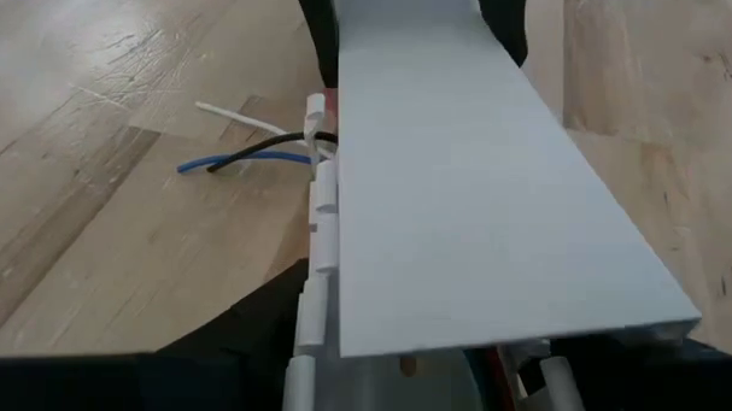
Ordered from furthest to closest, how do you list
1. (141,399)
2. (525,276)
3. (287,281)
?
(287,281) → (525,276) → (141,399)

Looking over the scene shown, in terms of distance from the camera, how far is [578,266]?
0.199 ft

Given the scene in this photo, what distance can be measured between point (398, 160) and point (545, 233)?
3.2 centimetres

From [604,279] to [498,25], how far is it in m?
0.094

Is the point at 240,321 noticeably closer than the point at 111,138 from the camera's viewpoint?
Yes

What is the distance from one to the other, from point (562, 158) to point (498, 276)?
0.106 ft

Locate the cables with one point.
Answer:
(255,154)

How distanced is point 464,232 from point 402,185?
0.63 inches

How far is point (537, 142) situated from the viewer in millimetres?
81

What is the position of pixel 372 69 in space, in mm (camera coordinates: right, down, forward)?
(2, -38, 111)

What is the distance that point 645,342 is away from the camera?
0.060m

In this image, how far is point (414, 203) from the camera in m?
0.072

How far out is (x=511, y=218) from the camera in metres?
0.068

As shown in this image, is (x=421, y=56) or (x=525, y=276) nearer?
(x=525, y=276)

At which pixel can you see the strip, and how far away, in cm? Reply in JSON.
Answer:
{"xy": [472, 172], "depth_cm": 7.7}

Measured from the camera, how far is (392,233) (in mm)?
68

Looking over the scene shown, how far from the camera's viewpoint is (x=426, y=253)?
0.211 ft

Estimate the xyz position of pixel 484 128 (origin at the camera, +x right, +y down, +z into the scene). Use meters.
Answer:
(0.026, -0.017, 0.086)

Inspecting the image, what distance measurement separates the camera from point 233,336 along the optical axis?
6.3 cm
